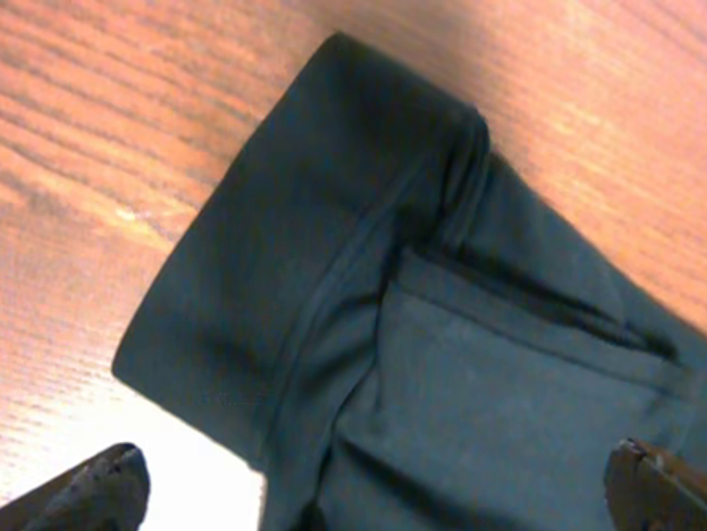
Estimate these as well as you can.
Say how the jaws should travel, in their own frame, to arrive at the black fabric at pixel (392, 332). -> Right by 0.6 cm, then down by 4.9 cm, then forward by 13.0 cm
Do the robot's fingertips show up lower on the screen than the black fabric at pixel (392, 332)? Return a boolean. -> True
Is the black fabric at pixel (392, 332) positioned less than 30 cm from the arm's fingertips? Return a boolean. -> True
